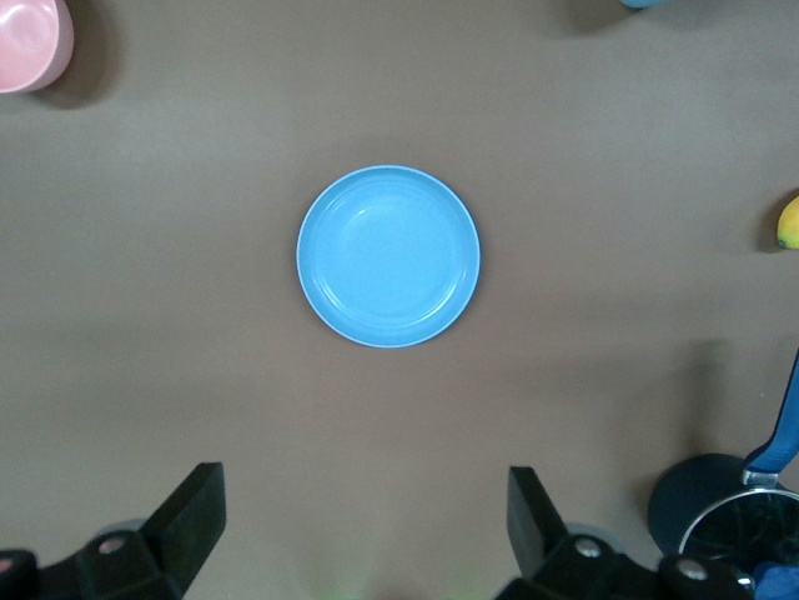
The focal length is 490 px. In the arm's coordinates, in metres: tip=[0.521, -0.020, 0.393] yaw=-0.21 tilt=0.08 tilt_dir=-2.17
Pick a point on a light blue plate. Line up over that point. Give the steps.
Light blue plate: pixel (387, 246)
Where the gripper would land: (400, 288)
Gap right in the picture ≈ -0.014 m
Gap up in the picture ≈ 0.047 m
Picture right, in the arm's axes = (cos(yaw), sin(yaw)) = (cos(-0.21), sin(-0.21)) = (0.978, -0.208)
Picture up, in the arm's axes = (-sin(yaw), cos(yaw)) = (0.208, 0.978)
Move = gap right × picture right + gap up × picture up = -0.014 × (0.978, -0.208) + 0.047 × (0.208, 0.978) = (-0.004, 0.049) m
Target = tip + move = (0.521, -0.020) + (-0.004, 0.049) = (0.517, 0.029) m
Length of the move = √((-0.004)² + 0.049²) = 0.049 m
Already lined up (within 0.02 m)? 0.049 ≥ 0.02, so no
